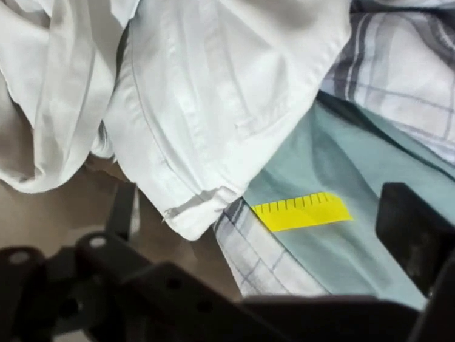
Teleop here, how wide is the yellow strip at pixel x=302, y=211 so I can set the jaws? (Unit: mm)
I'd put it at 19 mm.
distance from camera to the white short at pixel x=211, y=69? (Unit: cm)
Roughly 25.4 cm.
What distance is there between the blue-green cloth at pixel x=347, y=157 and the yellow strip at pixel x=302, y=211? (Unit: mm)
~44 mm
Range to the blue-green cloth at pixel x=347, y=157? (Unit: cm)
24.7 cm, roughly.
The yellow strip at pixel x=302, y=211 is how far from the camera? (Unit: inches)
It's about 10.6 in away.
